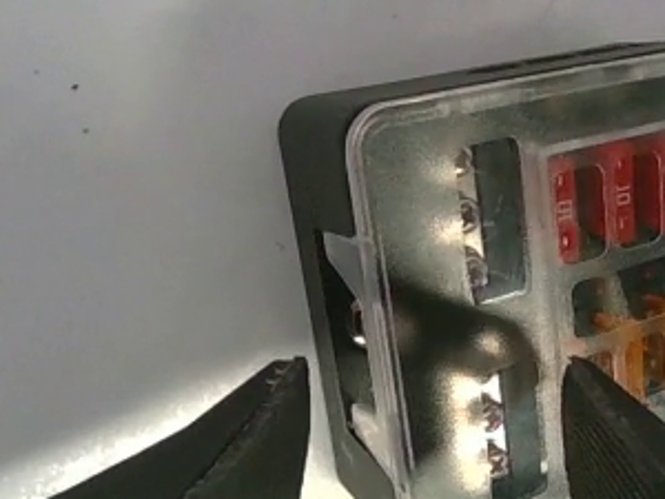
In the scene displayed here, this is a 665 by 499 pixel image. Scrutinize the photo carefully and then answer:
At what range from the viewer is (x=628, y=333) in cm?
15.8

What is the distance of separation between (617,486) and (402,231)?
55 millimetres

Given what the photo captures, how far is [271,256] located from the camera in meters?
0.169

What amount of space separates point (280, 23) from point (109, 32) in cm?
3.0

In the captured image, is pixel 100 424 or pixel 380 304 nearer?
pixel 380 304

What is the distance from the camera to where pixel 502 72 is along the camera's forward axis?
15.2 centimetres

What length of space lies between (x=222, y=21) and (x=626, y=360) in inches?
3.80

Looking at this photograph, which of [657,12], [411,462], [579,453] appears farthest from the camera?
[657,12]

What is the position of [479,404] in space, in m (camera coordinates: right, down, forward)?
(0.026, 0.027, 0.149)

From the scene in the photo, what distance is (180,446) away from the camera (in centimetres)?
10.4

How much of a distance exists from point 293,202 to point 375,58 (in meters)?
0.032

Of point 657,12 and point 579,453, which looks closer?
point 579,453

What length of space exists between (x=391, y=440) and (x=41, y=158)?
2.96 inches

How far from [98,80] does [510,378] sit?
0.087 m

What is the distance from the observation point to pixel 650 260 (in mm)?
158

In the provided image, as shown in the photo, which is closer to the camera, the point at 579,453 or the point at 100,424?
the point at 579,453

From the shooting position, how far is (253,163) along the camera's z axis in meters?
0.164

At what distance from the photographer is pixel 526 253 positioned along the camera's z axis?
0.483 ft

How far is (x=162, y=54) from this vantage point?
0.155m

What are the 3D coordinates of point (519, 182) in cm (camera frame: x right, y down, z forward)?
(3.2, -1.1, 14.4)

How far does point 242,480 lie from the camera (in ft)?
0.332

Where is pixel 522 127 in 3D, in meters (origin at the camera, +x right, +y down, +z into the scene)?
(0.032, -0.020, 0.142)

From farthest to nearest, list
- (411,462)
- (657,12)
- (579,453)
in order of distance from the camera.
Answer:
(657,12) > (411,462) > (579,453)
